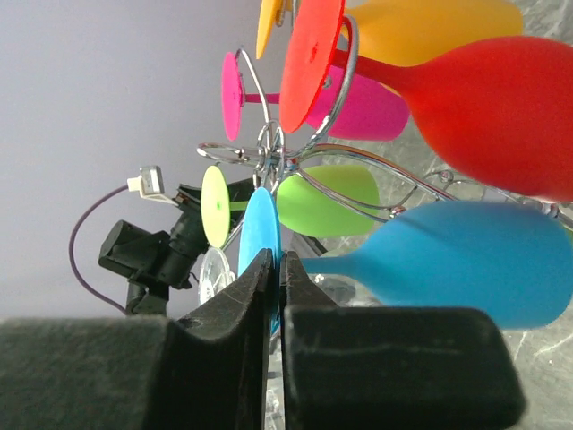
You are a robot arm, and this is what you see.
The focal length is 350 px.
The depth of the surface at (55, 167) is 71.4 cm.
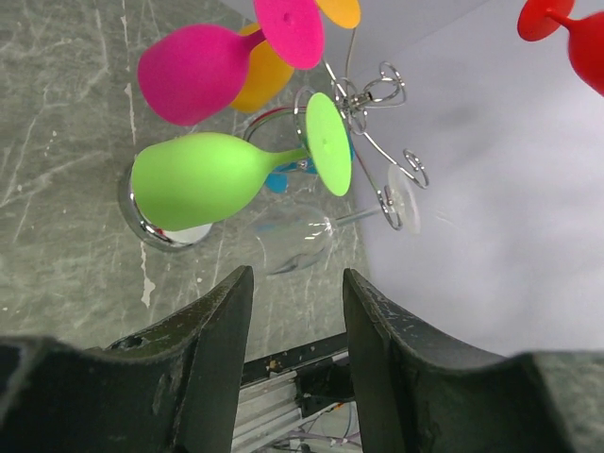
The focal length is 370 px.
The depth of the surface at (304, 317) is 70.5 cm.
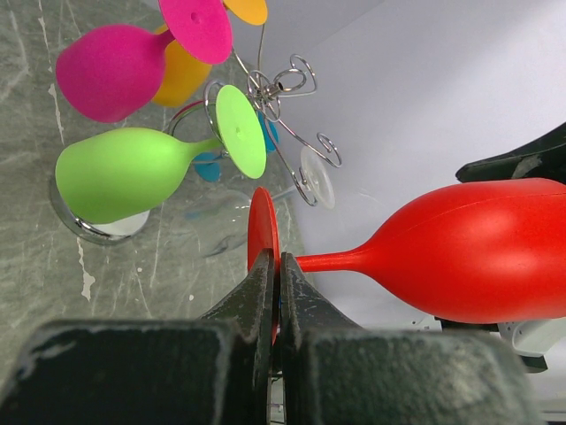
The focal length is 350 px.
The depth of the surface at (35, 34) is 51.3 cm.
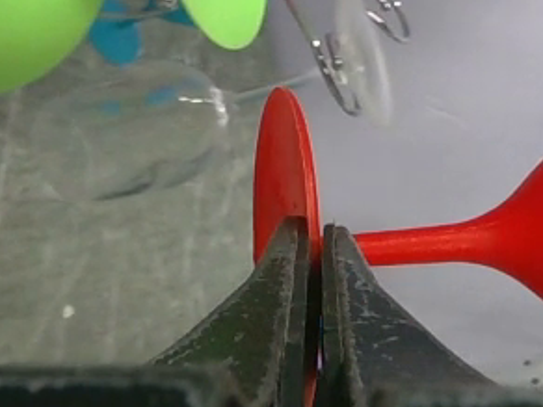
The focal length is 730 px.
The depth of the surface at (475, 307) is 89.7 cm.
